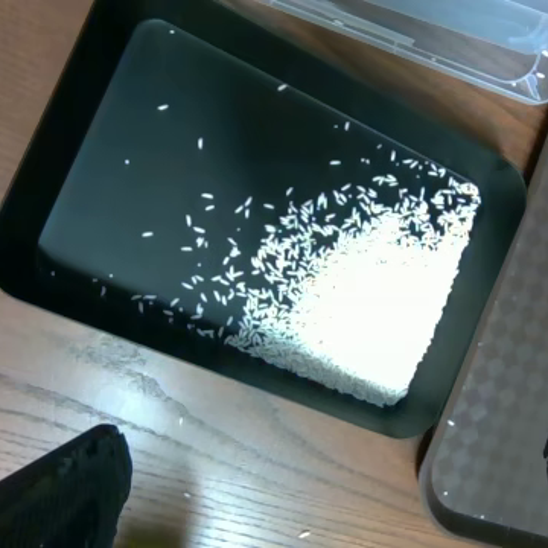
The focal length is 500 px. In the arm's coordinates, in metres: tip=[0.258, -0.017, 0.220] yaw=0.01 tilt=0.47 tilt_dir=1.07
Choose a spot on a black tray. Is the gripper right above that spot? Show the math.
Black tray: pixel (55, 248)
Spot straight below the gripper: (246, 308)
Gap right in the image: about -0.113 m
Gap up in the image: about 0.037 m
Image right, in the arm's axes = (cos(yaw), sin(yaw)) = (cos(0.01), sin(0.01)) = (1.000, 0.010)
Image up, in the arm's axes = (-sin(yaw), cos(yaw)) = (-0.010, 1.000)
Move = gap right * image right + gap up * image up = -0.113 * (1.000, 0.010) + 0.037 * (-0.010, 1.000) = (-0.113, 0.036) m
Target = tip + move = (0.258, -0.017) + (-0.113, 0.036) = (0.145, 0.019) m
Length of the move = sqrt((-0.113)^2 + 0.036^2) = 0.119 m
Lined up (within 0.02 m)? 0.119 >= 0.02, so no
